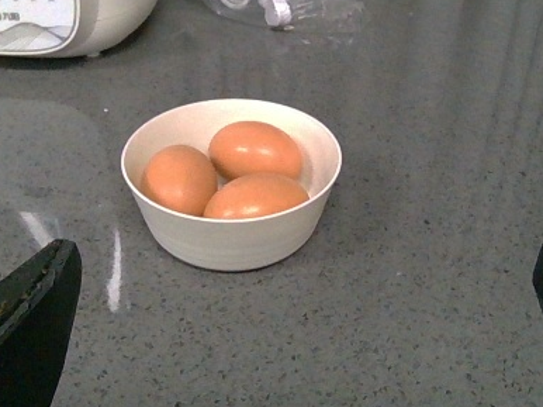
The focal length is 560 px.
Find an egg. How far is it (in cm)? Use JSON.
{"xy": [258, 148], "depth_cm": 32.2}
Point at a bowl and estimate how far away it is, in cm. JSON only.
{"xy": [232, 223], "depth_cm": 25.5}
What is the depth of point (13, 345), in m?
0.08
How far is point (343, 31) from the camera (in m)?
0.59
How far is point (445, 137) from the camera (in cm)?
40.7
